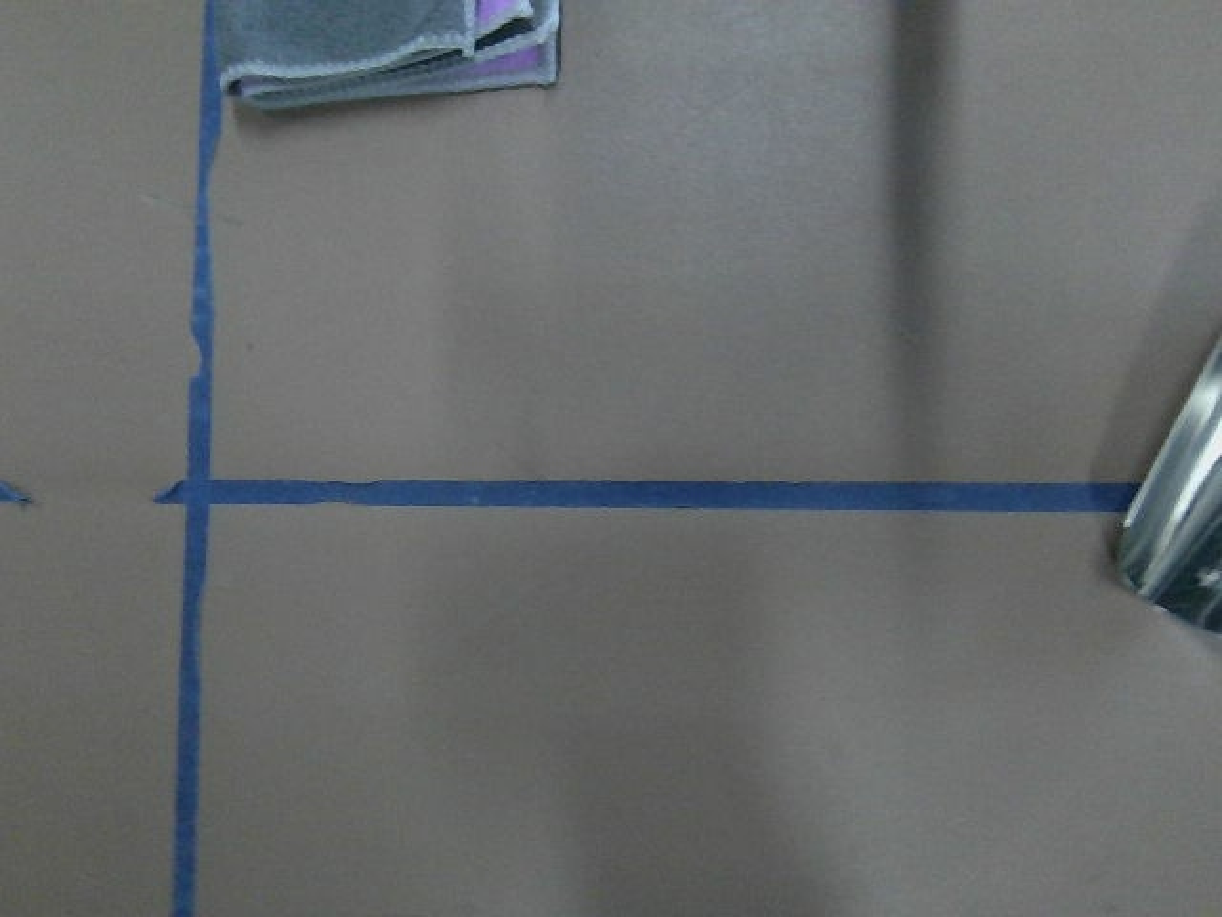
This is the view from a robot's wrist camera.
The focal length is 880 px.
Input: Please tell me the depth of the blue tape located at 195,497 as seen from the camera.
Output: 350 mm
